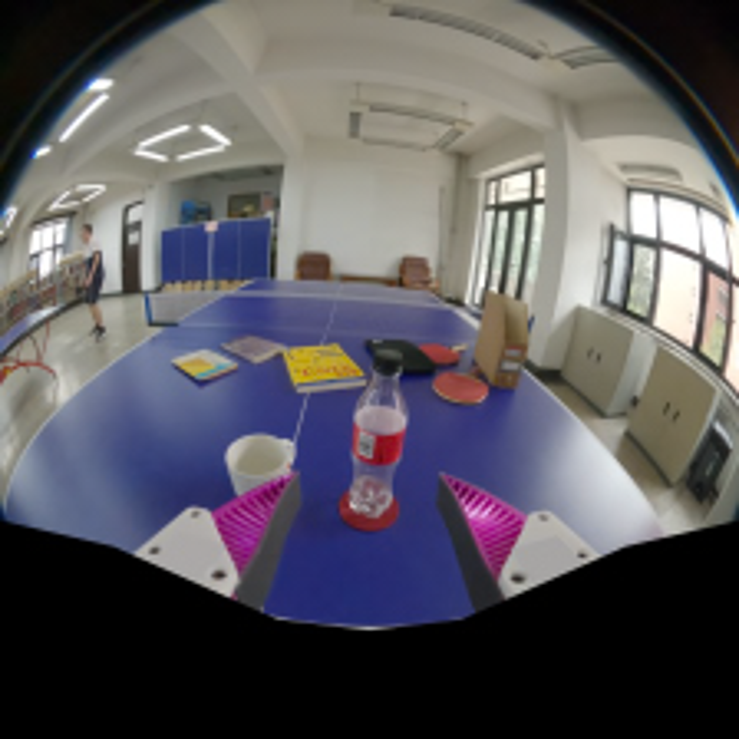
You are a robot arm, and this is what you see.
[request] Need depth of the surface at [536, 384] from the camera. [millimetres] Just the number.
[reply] 875
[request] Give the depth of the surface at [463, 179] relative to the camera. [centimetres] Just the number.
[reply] 540.2
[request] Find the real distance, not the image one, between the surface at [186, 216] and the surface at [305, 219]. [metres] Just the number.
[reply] 4.105
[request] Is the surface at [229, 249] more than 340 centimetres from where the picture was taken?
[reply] Yep.
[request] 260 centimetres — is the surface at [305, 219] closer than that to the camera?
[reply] Nope.
